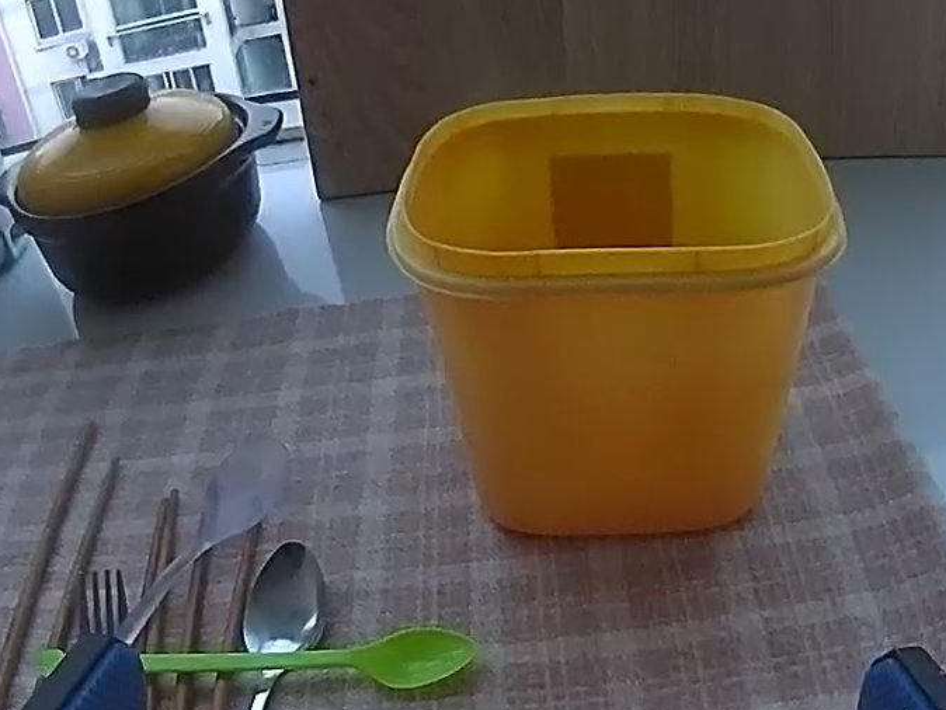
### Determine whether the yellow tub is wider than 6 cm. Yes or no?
yes

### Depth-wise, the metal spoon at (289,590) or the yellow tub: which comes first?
the yellow tub

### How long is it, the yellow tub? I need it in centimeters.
17.2 cm

